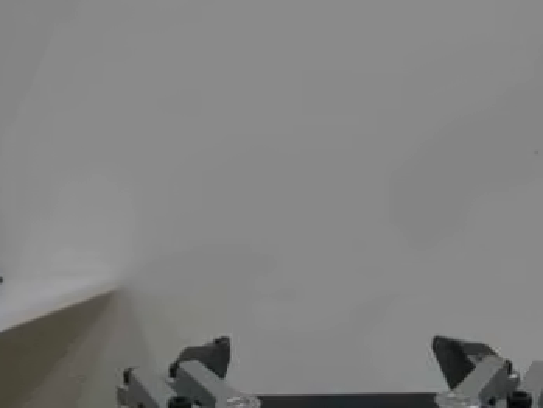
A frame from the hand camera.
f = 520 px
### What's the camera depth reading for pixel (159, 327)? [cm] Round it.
It's 69 centimeters away.

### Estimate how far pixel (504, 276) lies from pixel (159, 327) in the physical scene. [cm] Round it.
Roughly 45 centimeters.

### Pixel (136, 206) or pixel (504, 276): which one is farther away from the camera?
That would be pixel (136, 206).

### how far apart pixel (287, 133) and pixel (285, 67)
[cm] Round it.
Roughly 8 centimeters in a straight line.

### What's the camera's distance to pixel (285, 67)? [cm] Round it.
Estimated at 65 centimeters.

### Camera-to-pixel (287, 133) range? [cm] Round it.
Roughly 65 centimeters.

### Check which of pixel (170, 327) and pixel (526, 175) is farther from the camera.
It would be pixel (170, 327).

